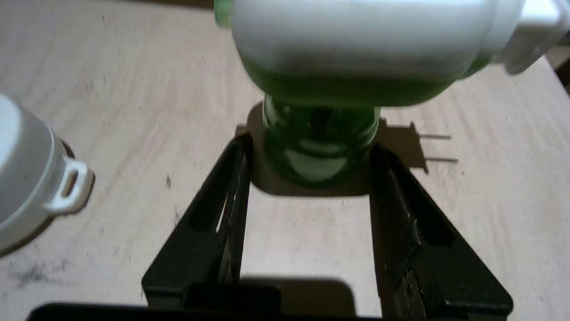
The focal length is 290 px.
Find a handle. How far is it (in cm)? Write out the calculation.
Position in the image: (66, 203)
Edges: (61, 214), (81, 161)
Size in pixels = √((81 − 61)² + (214 − 161)²) = 57 px
True size ≈ 2.0 cm
Distance = focal length × true size / size in pixels = 290 × 2.0 / 57 = 10.2 cm
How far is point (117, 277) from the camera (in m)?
0.097
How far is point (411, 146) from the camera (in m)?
0.135
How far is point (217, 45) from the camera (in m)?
0.160
